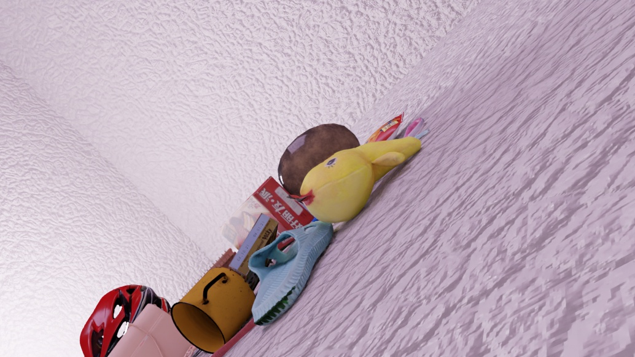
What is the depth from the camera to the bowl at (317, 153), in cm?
102.1
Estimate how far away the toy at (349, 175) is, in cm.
82.7
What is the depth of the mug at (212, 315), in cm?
85.4
